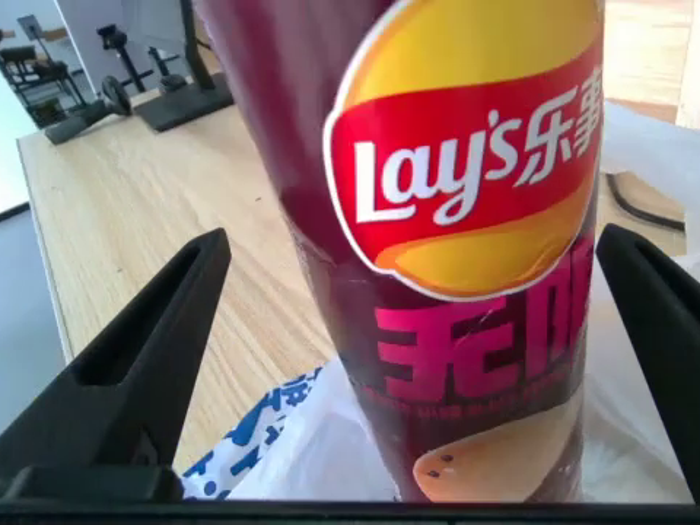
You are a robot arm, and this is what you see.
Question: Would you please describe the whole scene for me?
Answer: A dark purple Lay's canister stands between two black gripper fingers, with crumpled white plastic around its base. Behind it is a light wooden tabletop, with some dark equipment towards the upper left. A piece of blue and white patterned material is also visible near the bottom.

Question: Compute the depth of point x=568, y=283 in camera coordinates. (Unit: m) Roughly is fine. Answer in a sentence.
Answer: Point x=568, y=283 lies at roughly 0.09 m from the camera.

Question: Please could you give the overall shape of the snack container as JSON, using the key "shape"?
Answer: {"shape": "cylindrical"}

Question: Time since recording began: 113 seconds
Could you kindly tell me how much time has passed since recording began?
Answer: It has been 113 seconds since recording began.

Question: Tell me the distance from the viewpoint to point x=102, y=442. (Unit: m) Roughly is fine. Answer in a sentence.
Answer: Point x=102, y=442 lies at roughly 0.07 m from the camera.

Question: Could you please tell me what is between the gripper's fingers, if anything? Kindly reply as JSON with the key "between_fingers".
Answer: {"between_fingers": "a dark purple Lay's chip canister"}

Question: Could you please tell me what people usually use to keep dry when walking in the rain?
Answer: An umbrella or a raincoat.

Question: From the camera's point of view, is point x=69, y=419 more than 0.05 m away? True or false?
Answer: true

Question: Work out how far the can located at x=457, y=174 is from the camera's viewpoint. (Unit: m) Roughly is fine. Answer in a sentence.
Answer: The camera sees the can located at x=457, y=174 at a depth of 0.07 m.

